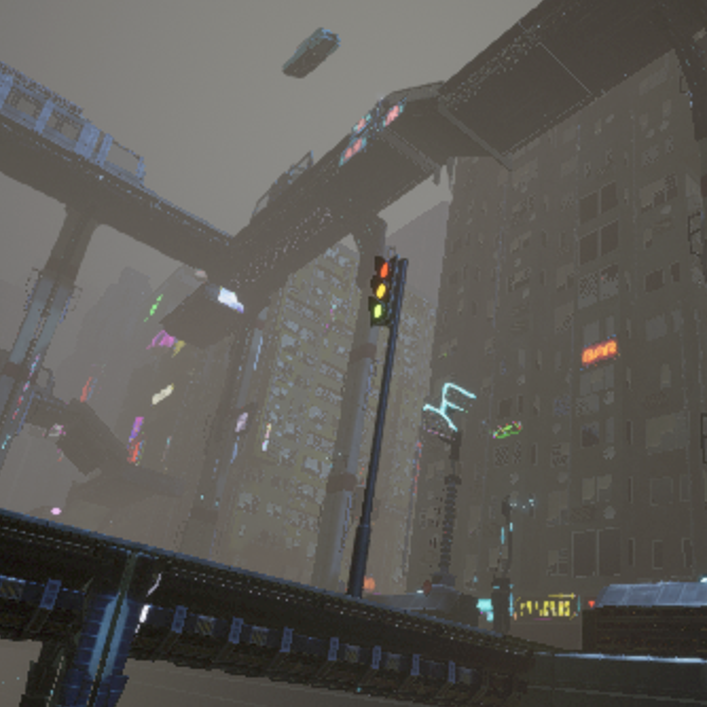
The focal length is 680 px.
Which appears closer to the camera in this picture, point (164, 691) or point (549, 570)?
point (549, 570)

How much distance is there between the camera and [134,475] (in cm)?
6399

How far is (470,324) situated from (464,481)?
1114 cm

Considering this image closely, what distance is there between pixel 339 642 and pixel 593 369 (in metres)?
23.6

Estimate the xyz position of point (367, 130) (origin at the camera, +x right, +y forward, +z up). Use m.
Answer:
(0.93, 41.25, 13.13)

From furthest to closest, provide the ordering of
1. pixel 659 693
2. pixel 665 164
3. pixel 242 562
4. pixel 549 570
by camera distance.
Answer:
pixel 242 562
pixel 665 164
pixel 549 570
pixel 659 693

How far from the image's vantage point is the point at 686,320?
111 ft

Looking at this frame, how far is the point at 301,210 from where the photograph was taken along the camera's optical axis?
49.8 m

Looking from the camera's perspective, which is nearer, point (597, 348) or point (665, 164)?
point (597, 348)

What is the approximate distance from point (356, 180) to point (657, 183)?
1881 cm

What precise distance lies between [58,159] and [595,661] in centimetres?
4744

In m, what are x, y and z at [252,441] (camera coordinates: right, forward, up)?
(-10.27, 70.45, -9.31)

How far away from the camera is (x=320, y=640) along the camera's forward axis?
1597 centimetres

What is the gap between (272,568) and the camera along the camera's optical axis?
6908 cm

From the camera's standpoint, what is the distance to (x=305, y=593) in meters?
16.6

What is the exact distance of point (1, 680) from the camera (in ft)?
230

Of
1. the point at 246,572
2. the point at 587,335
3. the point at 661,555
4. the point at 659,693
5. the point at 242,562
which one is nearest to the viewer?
the point at 246,572

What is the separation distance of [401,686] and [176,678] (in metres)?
25.9

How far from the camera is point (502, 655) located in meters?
18.9

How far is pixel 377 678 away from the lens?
1685 cm

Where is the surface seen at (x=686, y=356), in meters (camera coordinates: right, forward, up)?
(16.62, 32.85, -0.22)

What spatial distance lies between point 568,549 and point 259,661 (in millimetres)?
21097
